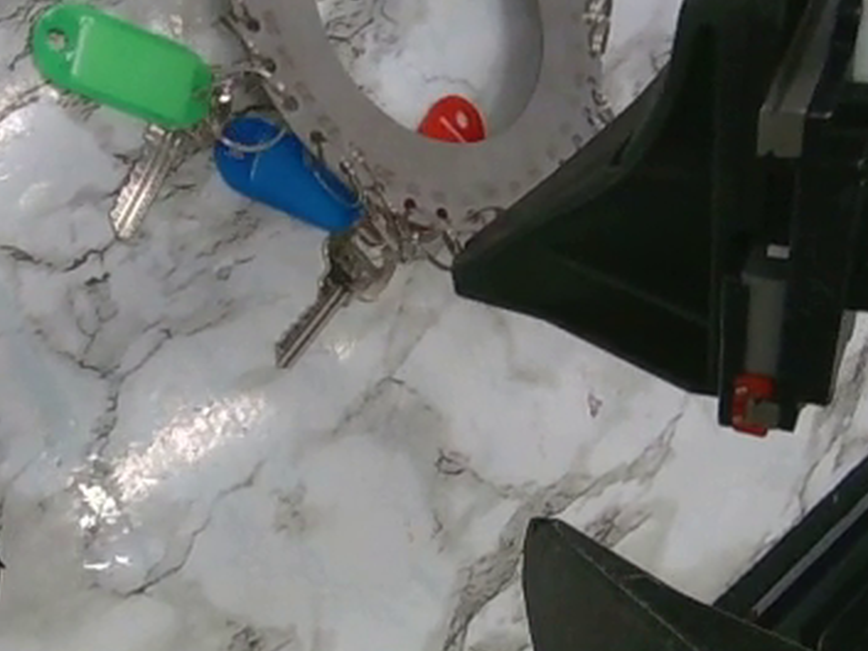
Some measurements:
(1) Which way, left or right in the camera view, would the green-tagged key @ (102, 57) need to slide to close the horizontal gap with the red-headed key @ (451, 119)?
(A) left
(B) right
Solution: B
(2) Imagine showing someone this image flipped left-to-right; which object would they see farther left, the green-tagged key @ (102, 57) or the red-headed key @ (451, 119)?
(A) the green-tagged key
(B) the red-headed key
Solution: B
